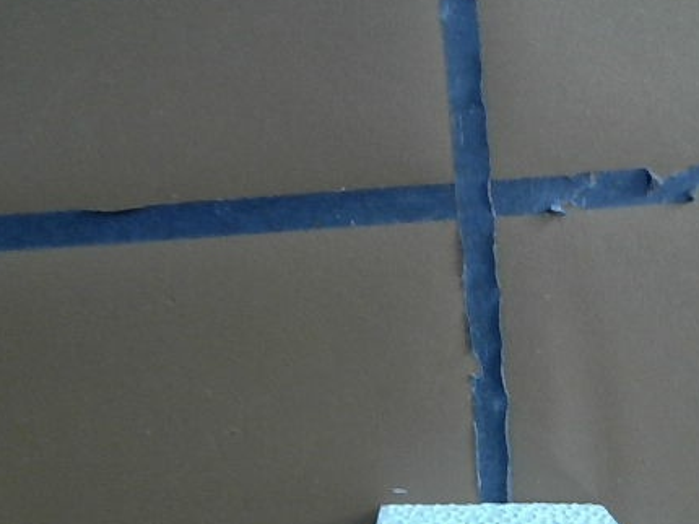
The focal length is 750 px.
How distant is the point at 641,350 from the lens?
19.5 centimetres

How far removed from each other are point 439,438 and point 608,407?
46mm

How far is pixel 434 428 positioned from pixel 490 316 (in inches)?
1.32

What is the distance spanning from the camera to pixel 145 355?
20.5 cm

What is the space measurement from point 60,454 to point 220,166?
0.088 metres

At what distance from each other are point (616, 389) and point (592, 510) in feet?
0.105

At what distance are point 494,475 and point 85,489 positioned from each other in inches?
4.32

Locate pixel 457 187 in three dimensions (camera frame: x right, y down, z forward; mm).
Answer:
(29, -20, 200)

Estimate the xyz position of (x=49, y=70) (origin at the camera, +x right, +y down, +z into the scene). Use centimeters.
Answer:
(-7.9, -5.1, 20.9)

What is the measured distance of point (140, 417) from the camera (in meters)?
0.205

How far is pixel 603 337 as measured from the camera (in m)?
0.196

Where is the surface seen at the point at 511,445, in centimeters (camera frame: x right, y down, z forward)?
(4.3, 4.9, 19.7)

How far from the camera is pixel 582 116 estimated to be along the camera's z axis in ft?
0.649

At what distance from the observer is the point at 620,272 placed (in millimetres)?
196

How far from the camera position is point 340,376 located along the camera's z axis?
0.201 m

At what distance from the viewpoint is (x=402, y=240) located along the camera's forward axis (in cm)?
20.1

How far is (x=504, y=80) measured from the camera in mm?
200

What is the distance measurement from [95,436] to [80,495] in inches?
0.64
